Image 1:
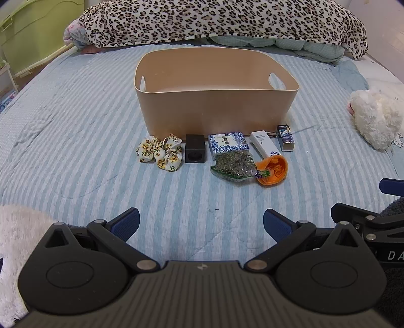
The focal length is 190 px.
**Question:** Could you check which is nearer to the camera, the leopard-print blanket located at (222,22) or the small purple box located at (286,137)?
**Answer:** The small purple box

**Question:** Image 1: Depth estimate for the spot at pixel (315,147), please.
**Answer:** 34.2 centimeters

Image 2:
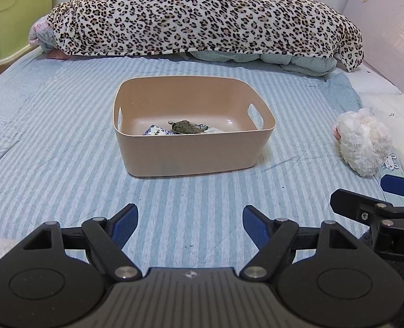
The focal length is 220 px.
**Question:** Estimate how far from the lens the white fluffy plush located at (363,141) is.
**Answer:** 42.6 centimeters

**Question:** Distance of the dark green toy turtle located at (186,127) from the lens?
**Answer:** 48.1 centimeters

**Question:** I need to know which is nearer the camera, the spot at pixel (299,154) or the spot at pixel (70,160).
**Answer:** The spot at pixel (70,160)

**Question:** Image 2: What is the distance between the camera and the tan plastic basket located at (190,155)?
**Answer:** 37.3 centimeters

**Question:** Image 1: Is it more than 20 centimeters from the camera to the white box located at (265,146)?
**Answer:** Yes

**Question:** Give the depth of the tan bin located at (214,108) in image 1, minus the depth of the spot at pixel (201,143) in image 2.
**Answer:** -6.5 centimeters

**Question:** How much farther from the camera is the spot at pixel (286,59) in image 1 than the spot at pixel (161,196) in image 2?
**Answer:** 25.6 centimeters

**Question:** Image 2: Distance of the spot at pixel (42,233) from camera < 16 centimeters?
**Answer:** Yes

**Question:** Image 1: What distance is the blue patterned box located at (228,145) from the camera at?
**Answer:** 31.4 centimeters

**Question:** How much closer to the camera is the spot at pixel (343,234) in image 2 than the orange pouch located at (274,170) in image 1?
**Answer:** 20.6 centimeters

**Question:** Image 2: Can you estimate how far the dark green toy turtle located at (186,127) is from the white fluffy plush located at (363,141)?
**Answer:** 43.3 centimeters

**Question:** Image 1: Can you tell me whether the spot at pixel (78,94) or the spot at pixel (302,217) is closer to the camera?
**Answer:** The spot at pixel (302,217)

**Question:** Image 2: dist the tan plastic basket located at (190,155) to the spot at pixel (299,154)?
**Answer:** 28.3 centimeters

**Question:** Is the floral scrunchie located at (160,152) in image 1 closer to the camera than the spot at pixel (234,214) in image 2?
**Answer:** Yes

